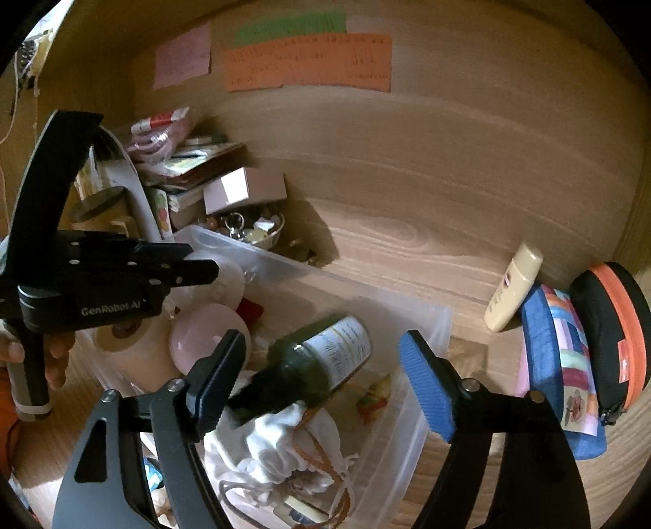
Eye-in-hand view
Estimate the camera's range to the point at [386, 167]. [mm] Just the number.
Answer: 237
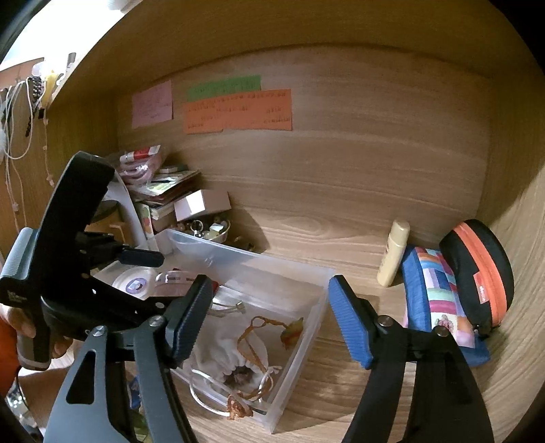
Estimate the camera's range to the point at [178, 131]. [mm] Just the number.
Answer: 354
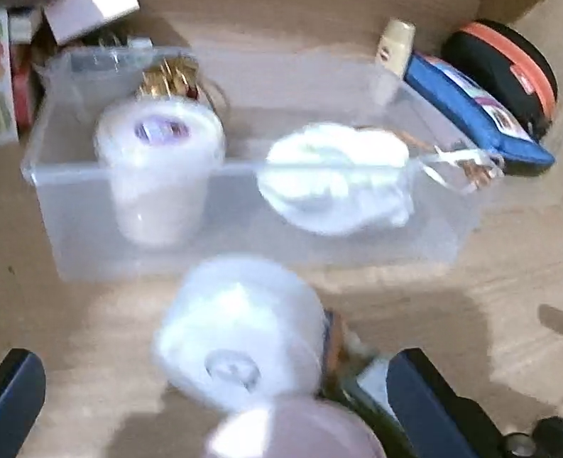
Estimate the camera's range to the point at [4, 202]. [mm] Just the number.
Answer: 241
